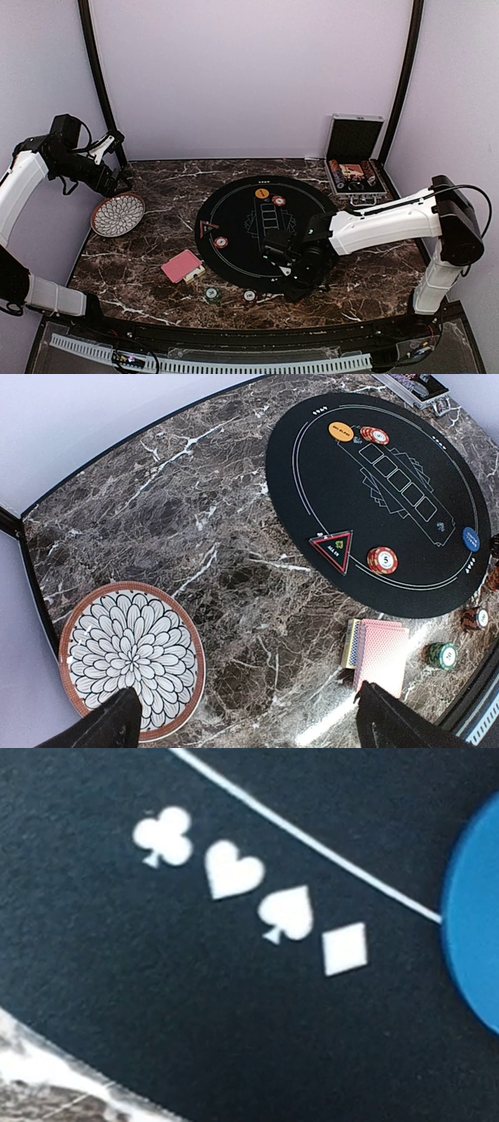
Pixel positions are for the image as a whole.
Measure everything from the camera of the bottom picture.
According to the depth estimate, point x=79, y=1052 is 92 millimeters from the camera.
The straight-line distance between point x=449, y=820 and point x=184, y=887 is 42 millimeters.
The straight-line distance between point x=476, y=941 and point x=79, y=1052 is 68 millimeters.
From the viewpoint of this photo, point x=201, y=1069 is 93 millimeters away.
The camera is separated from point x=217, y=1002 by 90 millimeters.
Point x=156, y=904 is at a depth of 86 millimeters.
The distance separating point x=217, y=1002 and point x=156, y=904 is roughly 18 millimeters.
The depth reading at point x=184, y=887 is 86 millimeters.
